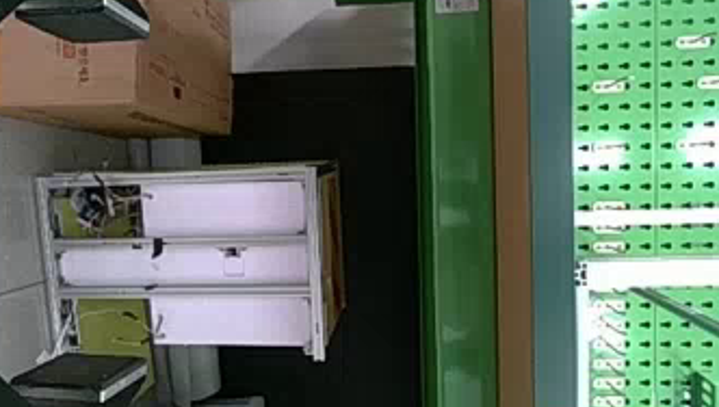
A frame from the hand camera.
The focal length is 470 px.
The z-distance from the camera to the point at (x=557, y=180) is 32 centimeters.
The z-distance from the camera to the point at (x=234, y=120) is 125 centimeters.
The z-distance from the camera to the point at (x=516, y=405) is 38 centimeters.
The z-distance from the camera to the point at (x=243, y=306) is 89 centimeters.
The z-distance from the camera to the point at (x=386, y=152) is 122 centimeters.
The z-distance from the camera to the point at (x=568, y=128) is 32 centimeters.
